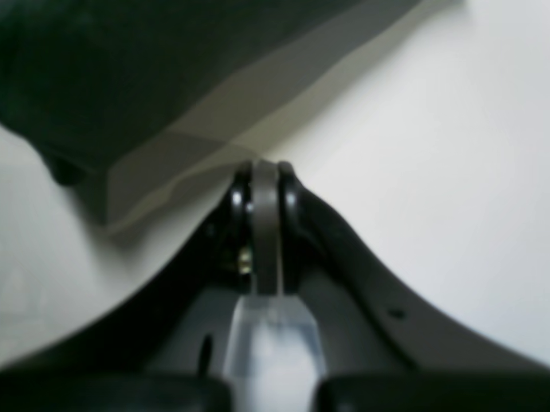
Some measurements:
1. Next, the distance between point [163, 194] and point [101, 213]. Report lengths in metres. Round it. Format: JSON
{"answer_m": 0.03}
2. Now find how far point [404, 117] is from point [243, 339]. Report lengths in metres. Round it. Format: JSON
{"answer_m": 0.11}
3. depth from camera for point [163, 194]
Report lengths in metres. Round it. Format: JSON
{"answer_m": 0.13}
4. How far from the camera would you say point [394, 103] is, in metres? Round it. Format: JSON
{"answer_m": 0.12}
